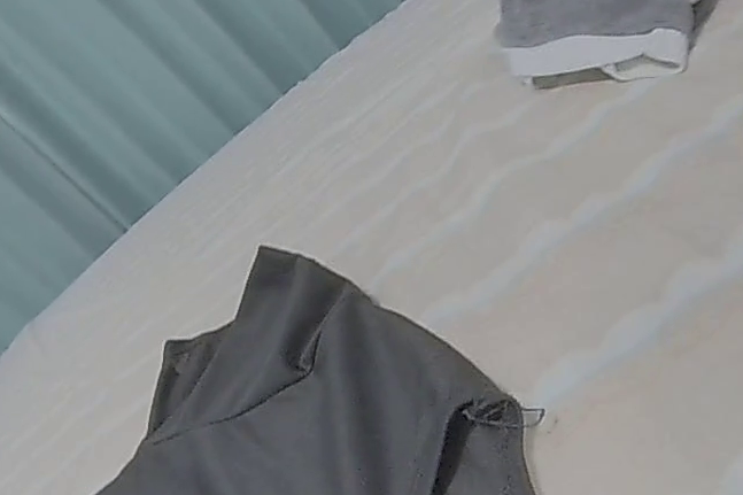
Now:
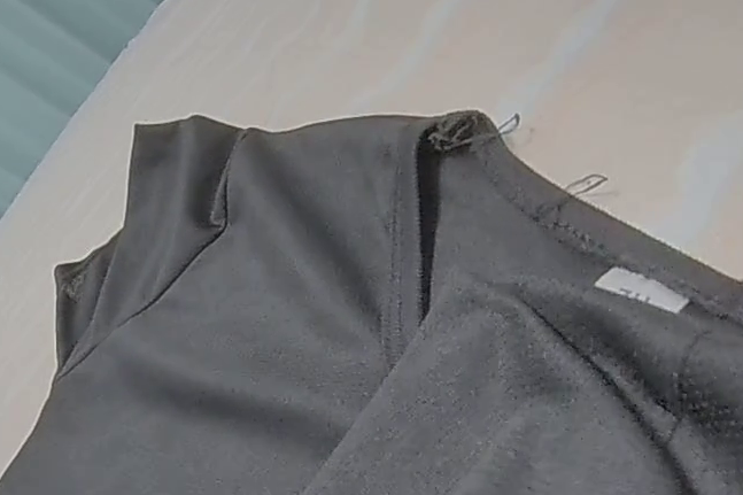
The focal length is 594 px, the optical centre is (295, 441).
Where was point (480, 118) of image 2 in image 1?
[513, 406]
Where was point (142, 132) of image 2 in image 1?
[266, 253]
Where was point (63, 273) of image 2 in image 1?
[173, 348]
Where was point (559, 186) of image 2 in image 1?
out of view
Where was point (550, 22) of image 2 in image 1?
[617, 304]
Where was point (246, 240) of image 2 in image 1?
[317, 402]
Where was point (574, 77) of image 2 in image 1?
[608, 382]
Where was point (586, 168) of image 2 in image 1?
[573, 487]
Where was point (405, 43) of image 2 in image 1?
[503, 257]
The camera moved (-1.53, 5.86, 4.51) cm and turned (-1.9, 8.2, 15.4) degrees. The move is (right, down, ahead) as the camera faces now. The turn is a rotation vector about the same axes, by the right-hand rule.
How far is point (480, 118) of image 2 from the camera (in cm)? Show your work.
Same point in image 1: (513, 406)
Lens distortion: too large to triangulate
Depth by eye ≈ 15.8 cm
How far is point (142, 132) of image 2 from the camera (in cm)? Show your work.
Same point in image 1: (266, 253)
Lens distortion: too large to triangulate
Depth by eye ≈ 30.2 cm
